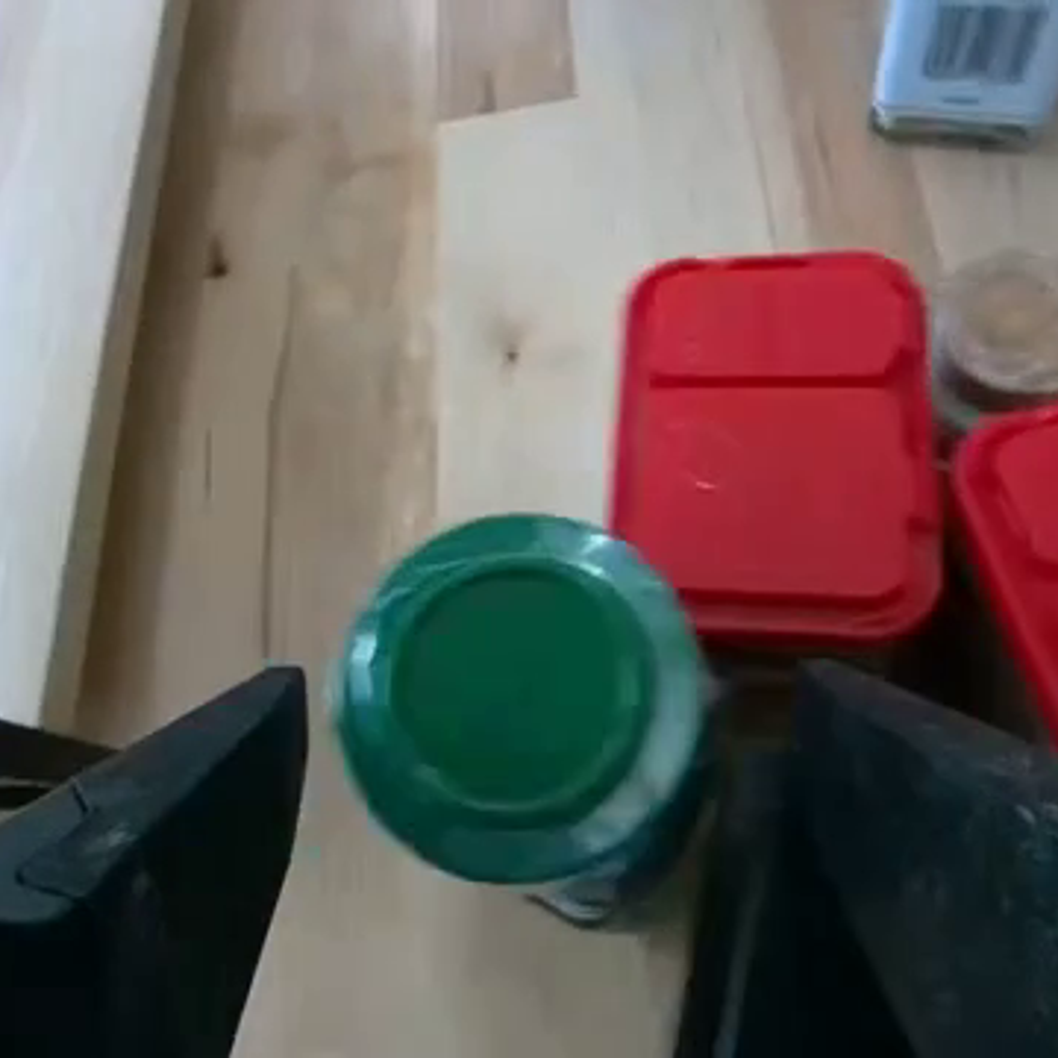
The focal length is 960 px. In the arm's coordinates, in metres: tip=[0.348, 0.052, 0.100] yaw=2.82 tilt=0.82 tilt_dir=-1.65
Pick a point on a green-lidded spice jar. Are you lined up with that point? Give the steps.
Green-lidded spice jar: at (521, 700)
Where the gripper would land if lowered vertically: (556, 703)
Offset right in the picture ≈ -0.001 m
Offset up in the picture ≈ -0.003 m
Picture right, in the arm's axes = (cos(yaw), sin(yaw)) = (cos(2.82), sin(2.82)) = (-0.949, 0.316)
Picture up, in the arm's axes = (-sin(yaw), cos(yaw)) = (-0.316, -0.949)
Move = offset right × picture right + offset up × picture up = -0.001 × (-0.949, 0.316) + (-0.003) × (-0.316, -0.949) = (0.002, 0.003) m
New position = tip + move = (0.348, 0.052) + (0.002, 0.003) = (0.350, 0.055) m
Distance to move = √(0.002² + 0.003²) = 0.004 m
Lined up (within 0.02 m)? 0.004 < 0.02, so yes
